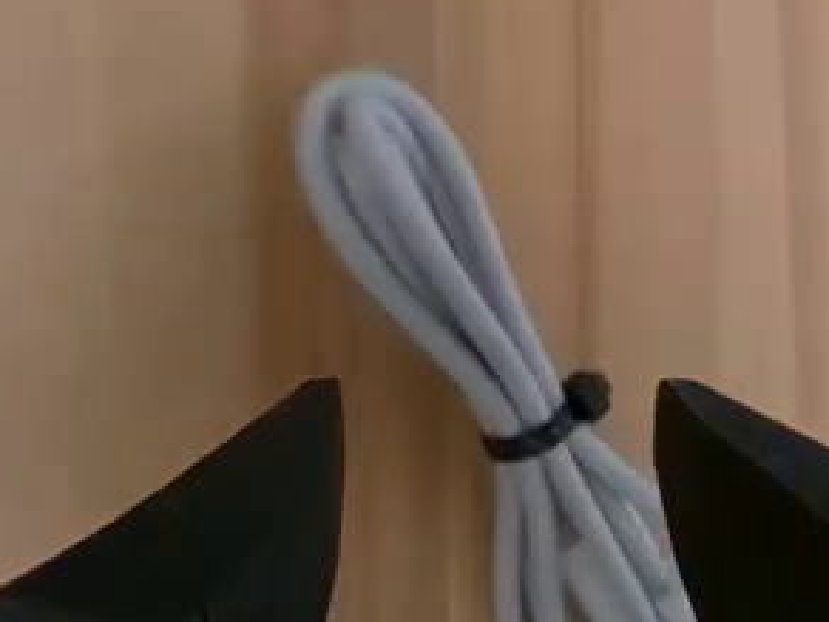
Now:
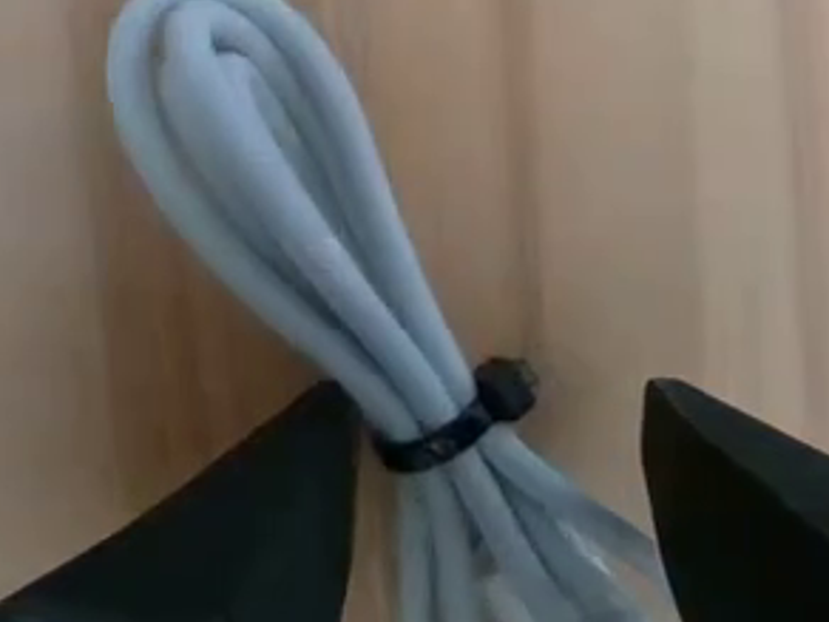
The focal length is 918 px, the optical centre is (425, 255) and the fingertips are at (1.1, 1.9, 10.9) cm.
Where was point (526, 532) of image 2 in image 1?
[604, 513]
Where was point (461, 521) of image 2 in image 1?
[550, 502]
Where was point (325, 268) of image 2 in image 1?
[462, 300]
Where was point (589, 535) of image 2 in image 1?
[643, 517]
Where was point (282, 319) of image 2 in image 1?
[427, 339]
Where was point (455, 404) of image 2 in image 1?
[549, 407]
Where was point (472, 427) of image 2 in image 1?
[562, 426]
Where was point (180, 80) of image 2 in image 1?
[352, 150]
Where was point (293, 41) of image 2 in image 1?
[431, 129]
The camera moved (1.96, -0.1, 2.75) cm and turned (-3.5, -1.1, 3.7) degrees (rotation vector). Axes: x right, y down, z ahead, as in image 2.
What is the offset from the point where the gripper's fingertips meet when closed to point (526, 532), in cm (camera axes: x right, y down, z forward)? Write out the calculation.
Same point in image 1: (604, 513)
Lens distortion: small
With the camera's turn undone = (604, 513) rotated by (3.5, 1.1, -3.7) degrees = (634, 442)
Shift in x = 634 - 526 = 108 px
Pixels from centre = 634 - 425 = 209 px
Depth = (focal length · move right - pixels from centre · move ahead) / shift = (918 · 1.96 - 209 · 2.75) / 108 = (1799.28 - 574.75) / 108 = 1224.53 / 108 = 11.3 cm
Right of the camera = (x - centre x) · depth / focal length = (526 - 425) · 11.3 / 918 = 1.2 cm
Down from the camera = (y - centre y) · depth / focal length = (532 - 255) · 11.3 / 918 = 3.4 cm
Offset = (right, down, depth) - fingertips = (1.2, 3.4, 11.3) - (1.1, 1.9, 10.9) = (0.1, 1.5, 0.4) cm
Between the fingers? maybe
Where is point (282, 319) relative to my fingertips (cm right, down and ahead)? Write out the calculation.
Same point in image 1: (427, 339)
Lens distortion: small
With the camera's turn undone = (427, 339) rotated by (3.5, 1.1, -3.7) degrees = (448, 282)
Shift in x = 448 - 282 = 166 px
Pixels from centre = 448 - 425 = 23 px
Depth = (focal length · move right - pixels from centre · move ahead) / shift = (918 · 1.96 - 23 · 2.75) / 166 = (1799.28 - 63.25) / 166 = 1736.03 / 166 = 10.5 cm
Right of the camera = (x - centre x) · depth / focal length = (282 - 425) · 10.5 / 918 = -1.6 cm
Down from the camera = (y - centre y) · depth / focal length = (319 - 255) · 10.5 / 918 = 0.7 cm
Offset = (right, down, depth) - fingertips = (-1.6, 0.7, 10.5) - (1.1, 1.9, 10.9) = (-2.7, -1.2, -0.4) cm
Between the fingers? maybe
